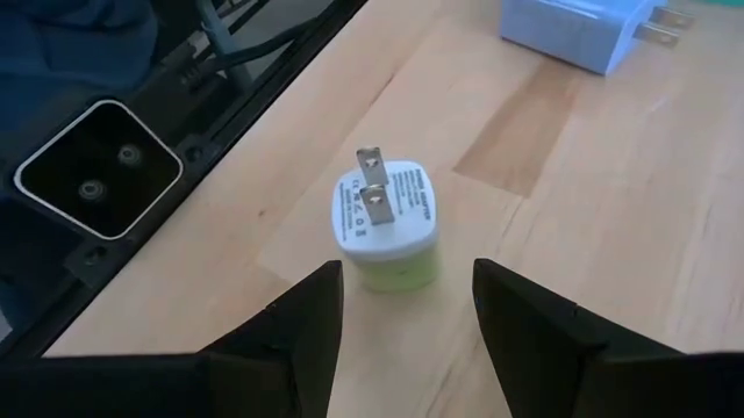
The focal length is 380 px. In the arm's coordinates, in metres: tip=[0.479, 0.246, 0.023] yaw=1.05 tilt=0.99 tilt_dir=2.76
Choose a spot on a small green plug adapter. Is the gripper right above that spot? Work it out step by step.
Small green plug adapter: at (387, 228)
Spot straight below the gripper: (414, 274)
Error right in the image ≈ -0.005 m
Error up in the image ≈ 0.010 m
Image right, in the arm's axes = (cos(yaw), sin(yaw)) = (cos(1.05), sin(1.05)) = (0.498, 0.867)
Image up, in the arm's axes = (-sin(yaw), cos(yaw)) = (-0.867, 0.498)
Move = error right * image right + error up * image up = -0.005 * (0.498, 0.867) + 0.010 * (-0.867, 0.498) = (-0.011, 0.001) m
Target = tip + move = (0.479, 0.246) + (-0.011, 0.001) = (0.468, 0.247) m
Distance to move = sqrt((-0.011)^2 + 0.001^2) = 0.011 m
Lined up (within 0.02 m)? 0.011 < 0.02, so yes
